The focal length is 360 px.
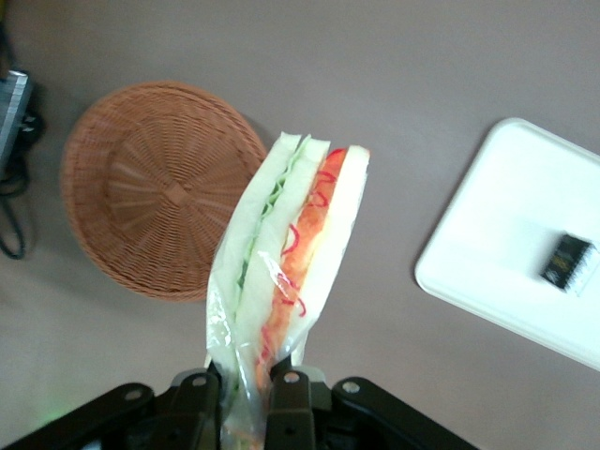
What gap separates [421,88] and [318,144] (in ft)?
1.25

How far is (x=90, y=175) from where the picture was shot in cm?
50.5

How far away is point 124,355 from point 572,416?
0.73 meters

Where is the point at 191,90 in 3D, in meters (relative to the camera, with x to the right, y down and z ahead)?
(-0.136, -0.171, 0.445)

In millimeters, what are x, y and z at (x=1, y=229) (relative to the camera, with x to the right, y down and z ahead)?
(-471, -1, 566)

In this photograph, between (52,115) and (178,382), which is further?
(52,115)

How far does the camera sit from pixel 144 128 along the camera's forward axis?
505mm

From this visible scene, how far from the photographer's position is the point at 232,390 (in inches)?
4.80

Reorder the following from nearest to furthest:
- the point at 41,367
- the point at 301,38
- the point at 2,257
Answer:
the point at 301,38 < the point at 2,257 < the point at 41,367

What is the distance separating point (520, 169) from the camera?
0.49 m

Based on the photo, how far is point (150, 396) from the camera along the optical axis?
98mm

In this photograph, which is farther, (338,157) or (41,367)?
(41,367)

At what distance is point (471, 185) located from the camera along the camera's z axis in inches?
19.77

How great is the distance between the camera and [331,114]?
0.49 meters

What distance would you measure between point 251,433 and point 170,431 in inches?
1.84

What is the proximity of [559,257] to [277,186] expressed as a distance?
51.4 centimetres

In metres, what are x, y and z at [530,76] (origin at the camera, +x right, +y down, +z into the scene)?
(0.294, -0.198, 0.467)

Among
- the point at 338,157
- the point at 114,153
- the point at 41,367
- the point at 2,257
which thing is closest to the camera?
the point at 338,157

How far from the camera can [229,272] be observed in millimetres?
133

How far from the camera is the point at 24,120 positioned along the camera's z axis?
0.49 meters

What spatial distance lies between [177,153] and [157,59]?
128 mm

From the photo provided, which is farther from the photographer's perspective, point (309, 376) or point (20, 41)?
point (20, 41)

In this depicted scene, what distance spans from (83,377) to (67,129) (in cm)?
41.3
